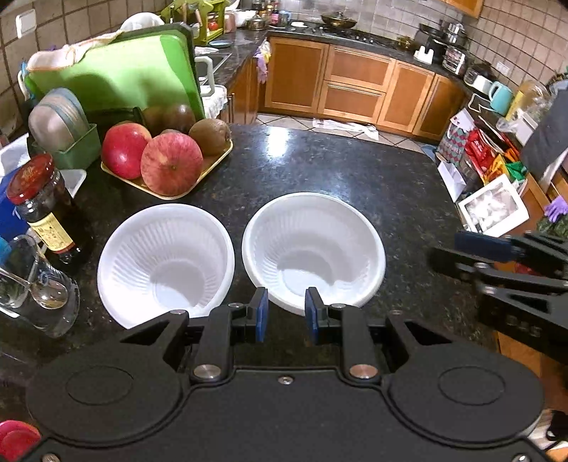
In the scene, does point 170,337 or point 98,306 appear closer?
point 170,337

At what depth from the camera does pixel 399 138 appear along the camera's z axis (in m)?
2.42

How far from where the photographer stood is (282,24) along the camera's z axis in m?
1.84

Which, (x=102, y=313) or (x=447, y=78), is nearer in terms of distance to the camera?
(x=102, y=313)

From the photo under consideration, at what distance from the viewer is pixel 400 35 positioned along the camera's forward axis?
2.01 meters

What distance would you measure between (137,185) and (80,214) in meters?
0.10

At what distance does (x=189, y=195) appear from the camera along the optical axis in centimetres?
33.3

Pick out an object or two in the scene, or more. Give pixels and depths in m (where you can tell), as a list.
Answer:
- green cutting board (124, 75): 0.340 m
- dark granite counter (355, 171): 0.398 m
- spoon (36, 284)
- red-lidded dark jar (46, 213)

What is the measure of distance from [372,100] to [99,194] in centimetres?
243.8

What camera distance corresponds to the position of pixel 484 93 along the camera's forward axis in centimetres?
140.2

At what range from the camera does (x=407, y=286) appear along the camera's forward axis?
0.935ft

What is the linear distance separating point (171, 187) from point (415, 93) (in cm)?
251.1

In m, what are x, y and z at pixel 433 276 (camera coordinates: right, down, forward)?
(0.186, 0.056, 0.297)

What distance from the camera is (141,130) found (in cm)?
29.8

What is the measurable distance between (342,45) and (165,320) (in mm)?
2357

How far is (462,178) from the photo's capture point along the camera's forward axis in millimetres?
1620

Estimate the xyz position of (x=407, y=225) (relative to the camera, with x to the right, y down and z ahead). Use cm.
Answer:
(16.7, -0.9, 34.3)

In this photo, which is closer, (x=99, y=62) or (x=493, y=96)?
(x=99, y=62)
